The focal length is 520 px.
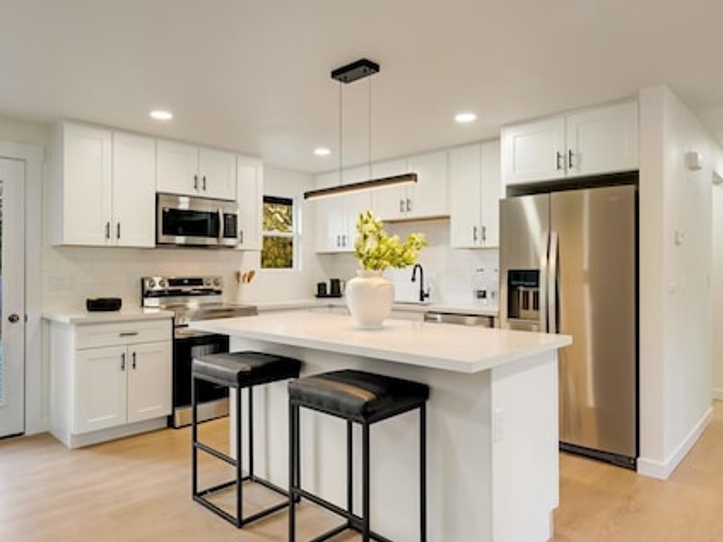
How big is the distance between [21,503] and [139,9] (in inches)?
102

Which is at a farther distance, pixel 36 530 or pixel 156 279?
pixel 156 279

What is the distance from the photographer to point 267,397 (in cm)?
306

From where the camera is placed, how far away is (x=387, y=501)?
2.41 meters

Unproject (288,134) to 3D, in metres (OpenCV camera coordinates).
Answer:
(-0.61, -1.13, 4.33)

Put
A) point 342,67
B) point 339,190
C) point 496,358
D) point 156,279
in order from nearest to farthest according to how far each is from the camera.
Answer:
1. point 496,358
2. point 342,67
3. point 339,190
4. point 156,279

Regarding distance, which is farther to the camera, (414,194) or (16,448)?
(414,194)

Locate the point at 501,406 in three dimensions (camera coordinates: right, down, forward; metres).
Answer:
(0.56, 0.55, 2.11)

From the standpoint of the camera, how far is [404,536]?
234 cm

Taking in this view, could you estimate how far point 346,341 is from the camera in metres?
2.28

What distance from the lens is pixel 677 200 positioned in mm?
3456

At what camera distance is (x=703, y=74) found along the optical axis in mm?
3009

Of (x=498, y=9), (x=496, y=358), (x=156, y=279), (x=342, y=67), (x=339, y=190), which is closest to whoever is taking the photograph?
(x=496, y=358)

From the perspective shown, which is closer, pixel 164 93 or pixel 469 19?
pixel 469 19

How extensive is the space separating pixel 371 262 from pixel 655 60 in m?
1.86

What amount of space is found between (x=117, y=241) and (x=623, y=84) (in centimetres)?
374

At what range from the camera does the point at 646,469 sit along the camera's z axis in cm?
323

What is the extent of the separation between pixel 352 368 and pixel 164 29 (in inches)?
72.2

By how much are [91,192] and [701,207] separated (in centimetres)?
465

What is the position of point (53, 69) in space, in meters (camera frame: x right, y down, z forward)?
(-1.72, -1.13, 2.90)

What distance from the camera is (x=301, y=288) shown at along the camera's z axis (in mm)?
5915

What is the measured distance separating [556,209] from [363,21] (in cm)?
196

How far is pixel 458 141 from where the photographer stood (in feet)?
15.0
